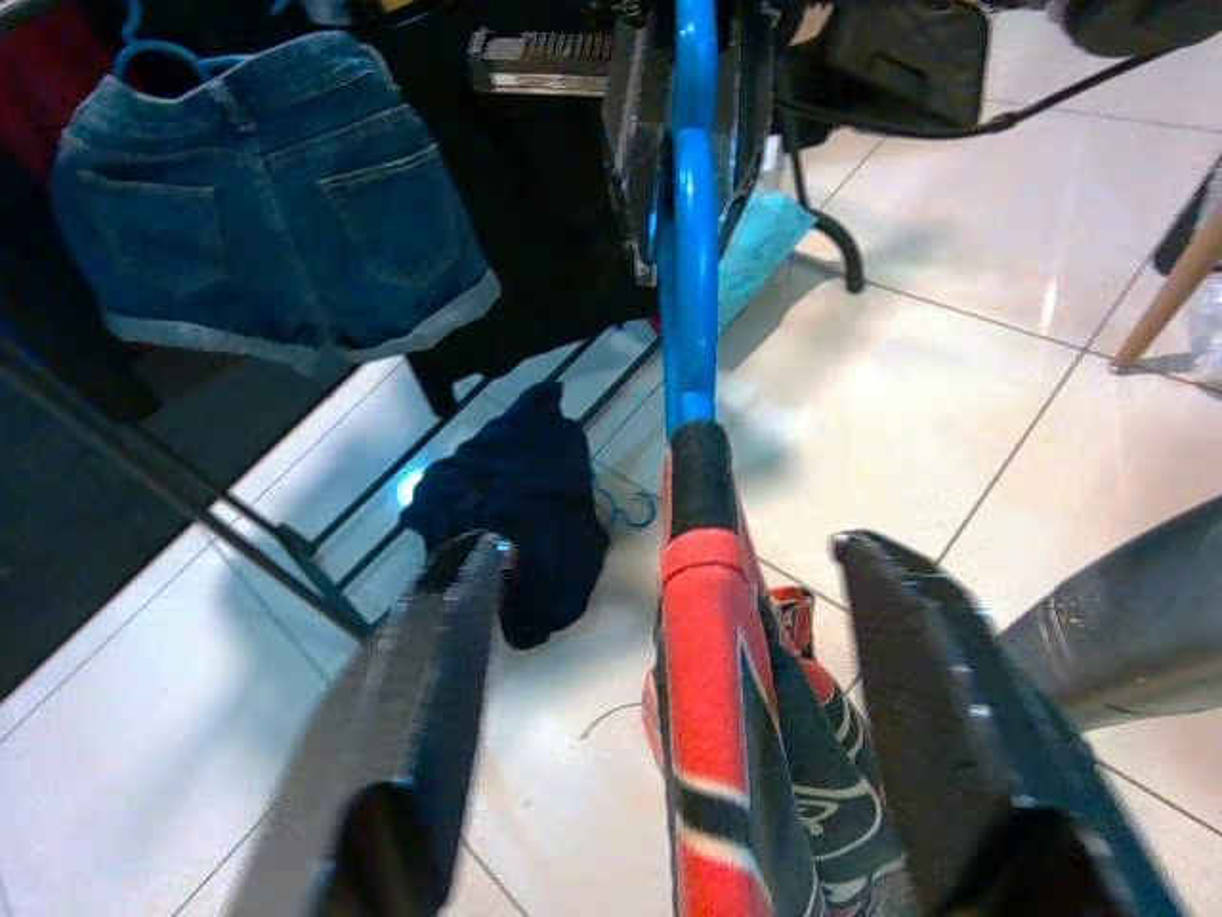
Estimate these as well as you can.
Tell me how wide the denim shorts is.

About 36.0 cm

